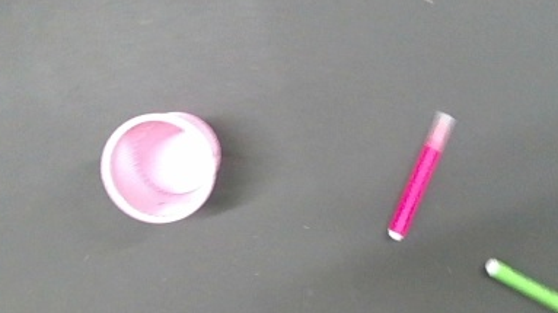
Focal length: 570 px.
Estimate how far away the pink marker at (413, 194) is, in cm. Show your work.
Actual span ≈ 13.6 cm
Edge pixels: (394, 239), (448, 113)
Apparent span = sqrt((448 - 394)^2 + (239 - 113)^2) = 137 px
Depth = focal length * actual span / apparent span = 570 * 13.6 / 137 = 56.6 cm
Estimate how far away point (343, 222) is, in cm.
57.9
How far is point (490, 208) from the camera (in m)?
0.58
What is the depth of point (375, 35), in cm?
53.7
